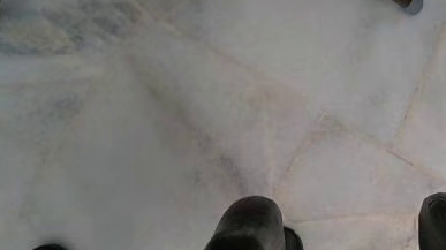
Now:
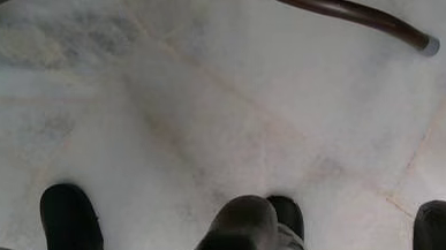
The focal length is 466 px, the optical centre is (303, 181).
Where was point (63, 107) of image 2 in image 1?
[71, 89]
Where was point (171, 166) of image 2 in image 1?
[177, 136]
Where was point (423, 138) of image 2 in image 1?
[416, 90]
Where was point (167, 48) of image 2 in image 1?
[168, 27]
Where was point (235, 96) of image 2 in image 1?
[235, 65]
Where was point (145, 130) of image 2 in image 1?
[151, 104]
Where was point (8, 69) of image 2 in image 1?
[17, 58]
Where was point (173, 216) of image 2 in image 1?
[182, 183]
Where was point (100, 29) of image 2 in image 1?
[104, 14]
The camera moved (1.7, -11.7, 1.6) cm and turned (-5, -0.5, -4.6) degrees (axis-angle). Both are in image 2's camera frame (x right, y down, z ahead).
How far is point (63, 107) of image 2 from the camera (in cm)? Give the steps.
Same point in image 1: (71, 89)
Lens distortion: small
Without the rotation = (71, 89) rotated by (5, 0.5, 4.6) degrees = (81, 28)
Parallax in y = 28 - 107 = -79 px
Pixels from centre = 28 - 181 = -153 px
Depth = (focal length · move down - pixels from centre · move ahead) / parallax = (466 · (-11.7) - (-153) · 1.6) / (-79) = (-5452.2 - (-244.8)) / (-79) = -5207.4 / (-79) = 65.9 cm
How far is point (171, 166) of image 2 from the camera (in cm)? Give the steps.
Same point in image 1: (177, 136)
Lens distortion: small
Without the rotation = (177, 136) rotated by (5, 0.5, 4.6) degrees = (185, 85)
Parallax in y = 85 - 166 = -81 px
Pixels from centre = 85 - 181 = -96 px
Depth = (focal length · move down - pixels from centre · move ahead) / parallax = (466 · (-11.7) - (-96) · 1.6) / (-81) = (-5452.2 - (-153.6)) / (-81) = -5298.6 / (-81) = 65.4 cm
